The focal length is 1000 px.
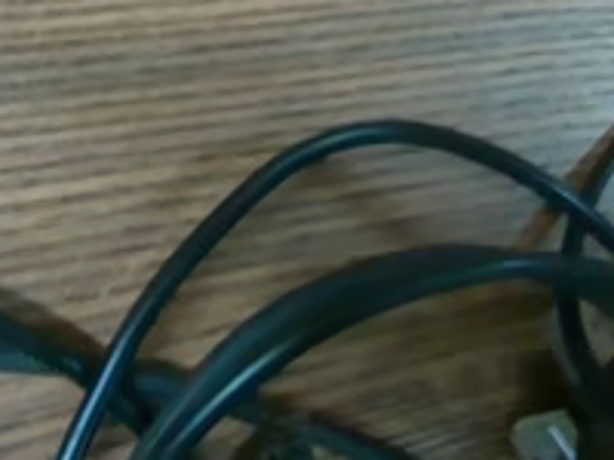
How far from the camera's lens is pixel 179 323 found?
0.486 feet

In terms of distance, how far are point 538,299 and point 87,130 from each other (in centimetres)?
7.7

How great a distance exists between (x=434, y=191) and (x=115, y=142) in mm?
51

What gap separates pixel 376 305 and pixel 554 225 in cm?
3.8

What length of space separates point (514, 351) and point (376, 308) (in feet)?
0.092

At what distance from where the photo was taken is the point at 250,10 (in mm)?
152

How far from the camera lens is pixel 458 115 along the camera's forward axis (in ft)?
0.537

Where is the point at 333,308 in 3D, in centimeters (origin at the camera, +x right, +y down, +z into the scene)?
(0.4, 1.1, 15.0)

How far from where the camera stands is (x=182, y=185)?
0.149m

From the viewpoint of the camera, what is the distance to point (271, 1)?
154 millimetres

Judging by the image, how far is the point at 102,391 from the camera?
0.140m

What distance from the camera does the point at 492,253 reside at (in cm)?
16.1

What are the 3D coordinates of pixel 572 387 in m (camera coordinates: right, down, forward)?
(0.045, 0.026, 0.166)

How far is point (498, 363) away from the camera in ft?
0.536

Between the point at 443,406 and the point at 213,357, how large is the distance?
3.8 centimetres

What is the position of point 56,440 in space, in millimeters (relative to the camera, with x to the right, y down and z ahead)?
(-32, 27, 142)

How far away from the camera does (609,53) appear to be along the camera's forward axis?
174 millimetres
